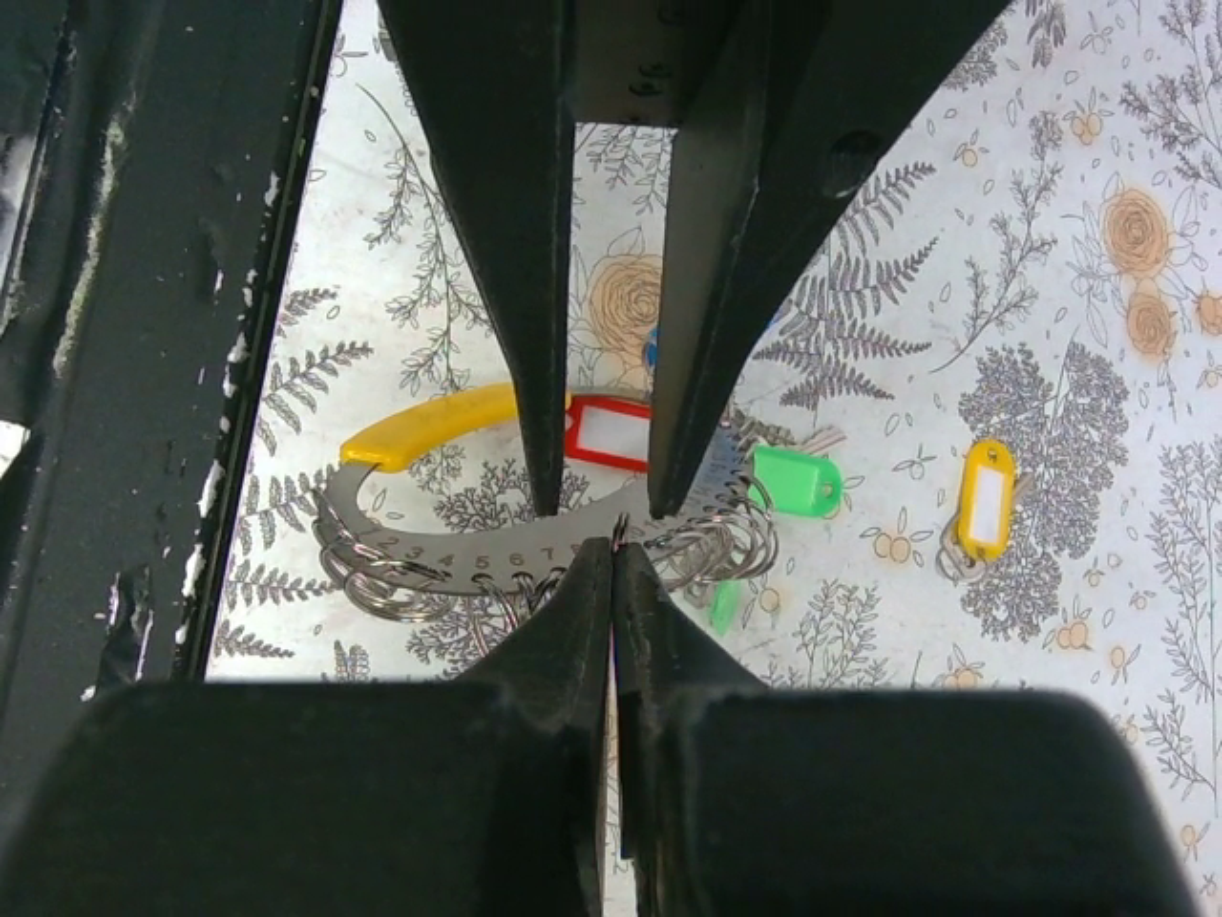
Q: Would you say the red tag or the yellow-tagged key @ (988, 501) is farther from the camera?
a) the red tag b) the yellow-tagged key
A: b)
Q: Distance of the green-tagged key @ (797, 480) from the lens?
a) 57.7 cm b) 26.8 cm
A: b)
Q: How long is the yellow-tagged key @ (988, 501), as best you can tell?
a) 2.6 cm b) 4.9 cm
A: b)
